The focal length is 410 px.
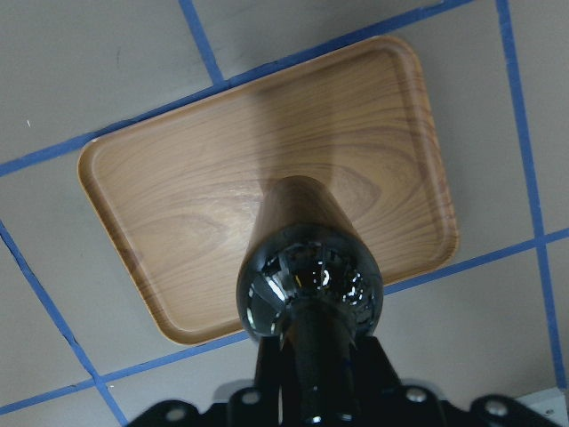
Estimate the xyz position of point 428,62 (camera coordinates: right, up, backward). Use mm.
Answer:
(119, 127, -349)

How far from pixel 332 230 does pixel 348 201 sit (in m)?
0.190

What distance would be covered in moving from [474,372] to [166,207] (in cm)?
38.1

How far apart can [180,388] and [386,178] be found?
31.7cm

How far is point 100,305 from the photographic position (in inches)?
16.36

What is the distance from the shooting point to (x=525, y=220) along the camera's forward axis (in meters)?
0.402

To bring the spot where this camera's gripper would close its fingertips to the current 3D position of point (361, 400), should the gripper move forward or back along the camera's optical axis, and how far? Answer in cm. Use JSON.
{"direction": "back", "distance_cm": 4.0}

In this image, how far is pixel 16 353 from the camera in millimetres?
430

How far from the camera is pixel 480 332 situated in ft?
1.459

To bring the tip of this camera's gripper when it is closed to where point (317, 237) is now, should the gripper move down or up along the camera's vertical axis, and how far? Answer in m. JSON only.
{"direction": "up", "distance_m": 0.047}

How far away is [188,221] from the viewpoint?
1.272 ft

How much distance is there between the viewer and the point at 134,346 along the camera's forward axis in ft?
1.421

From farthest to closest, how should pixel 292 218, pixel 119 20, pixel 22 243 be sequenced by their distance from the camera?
pixel 22 243
pixel 119 20
pixel 292 218

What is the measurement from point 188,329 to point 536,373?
0.394 meters

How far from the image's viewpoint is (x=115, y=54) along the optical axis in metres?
0.338

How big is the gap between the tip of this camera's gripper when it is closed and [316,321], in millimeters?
18

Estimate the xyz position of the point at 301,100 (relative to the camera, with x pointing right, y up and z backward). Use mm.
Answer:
(11, 96, -355)

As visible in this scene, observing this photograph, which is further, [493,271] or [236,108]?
[493,271]

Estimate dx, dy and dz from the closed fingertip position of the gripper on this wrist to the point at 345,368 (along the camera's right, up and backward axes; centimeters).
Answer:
(0.6, 0.9, 2.9)

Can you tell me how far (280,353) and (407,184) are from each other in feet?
0.893

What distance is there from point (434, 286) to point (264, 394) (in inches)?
13.61

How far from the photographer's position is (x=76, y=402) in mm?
455

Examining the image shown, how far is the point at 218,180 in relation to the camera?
0.376m

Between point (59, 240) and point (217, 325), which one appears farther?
point (217, 325)

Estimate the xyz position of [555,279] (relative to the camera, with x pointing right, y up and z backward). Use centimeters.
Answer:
(27.7, -7.0, -42.6)

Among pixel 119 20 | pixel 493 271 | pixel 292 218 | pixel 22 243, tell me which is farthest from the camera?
pixel 493 271
